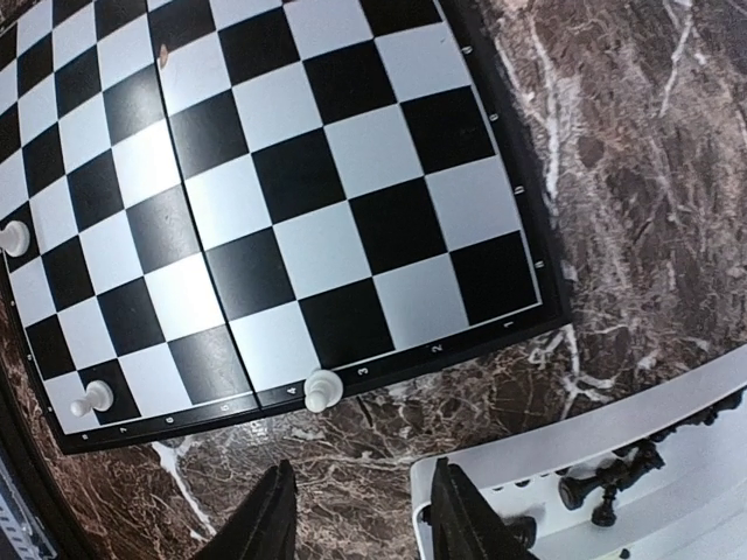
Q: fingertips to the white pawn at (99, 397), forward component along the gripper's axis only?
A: 0.058 m
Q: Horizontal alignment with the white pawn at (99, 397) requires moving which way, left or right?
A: left
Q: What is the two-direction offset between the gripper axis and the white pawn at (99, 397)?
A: 0.129 m to the left; 0.033 m down
